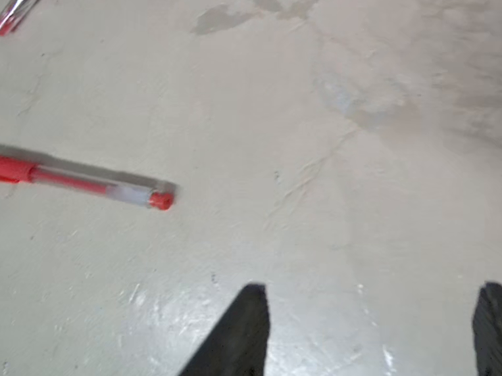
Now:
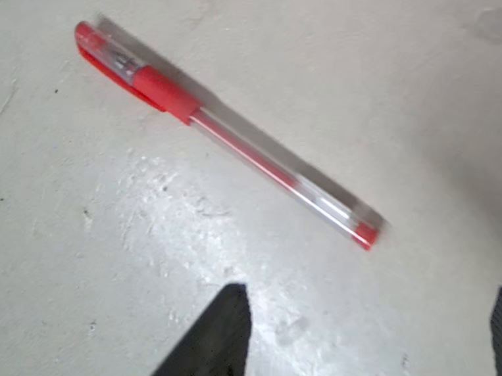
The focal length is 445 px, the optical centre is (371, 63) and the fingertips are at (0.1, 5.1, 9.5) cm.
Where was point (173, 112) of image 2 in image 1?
[22, 178]
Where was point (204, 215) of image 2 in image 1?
[61, 242]
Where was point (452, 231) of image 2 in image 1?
[219, 170]
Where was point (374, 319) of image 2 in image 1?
[186, 258]
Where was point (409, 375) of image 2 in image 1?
[219, 285]
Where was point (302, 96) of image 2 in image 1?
[104, 127]
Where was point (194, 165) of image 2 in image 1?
[47, 211]
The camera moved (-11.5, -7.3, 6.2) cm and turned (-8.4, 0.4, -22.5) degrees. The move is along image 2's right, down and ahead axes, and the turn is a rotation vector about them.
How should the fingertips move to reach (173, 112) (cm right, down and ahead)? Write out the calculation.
In image 1: (22, 178)
Lens distortion: small
Corrected for the turn = (22, 178) rotated by (8.4, -0.4, 22.5) degrees = (14, -29)
Disparity in x = 14 - 173 = -159 px
Pixels from centre = 14 - 371 = -357 px
Depth = (focal length * move right - pixels from centre * move ahead) / disparity = (445 * (-11.5) - (-357) * 6.2) / (-159) = (-5117.5 - (-2213.4)) / (-159) = -2904.1 / (-159) = 18.3 cm
Right of the camera = (x - centre x) * depth / focal length = (173 - 371) * 18.3 / 445 = -8.1 cm
Down from the camera = (y - centre y) * depth / focal length = (112 - 63) * 18.3 / 445 = 2.0 cm
From the fingertips = (right, down, depth) - fingertips = (-8.1, 2.0, 18.3) - (0.1, 5.1, 9.5) = (-8.2, -3.1, 8.8) cm
Between the fingers? no
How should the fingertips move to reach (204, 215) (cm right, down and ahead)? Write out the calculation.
In image 1: (61, 242)
Lens distortion: small
Corrected for the turn = (61, 242) rotated by (8.4, -0.4, 22.5) degrees = (33, 45)
Disparity in x = 33 - 204 = -171 px
Pixels from centre = 33 - 371 = -338 px
Depth = (focal length * move right - pixels from centre * move ahead) / disparity = (445 * (-11.5) - (-338) * 6.2) / (-171) = (-5117.5 - (-2095.6)) / (-171) = -3021.9 / (-171) = 17.7 cm
Right of the camera: about -6.6 cm
Down from the camera: about 5.6 cm
From the fingertips = (right, down, depth) - fingertips = (-6.6, 5.6, 17.7) - (0.1, 5.1, 9.5) = (-6.7, 0.5, 8.2) cm
Between the fingers? no
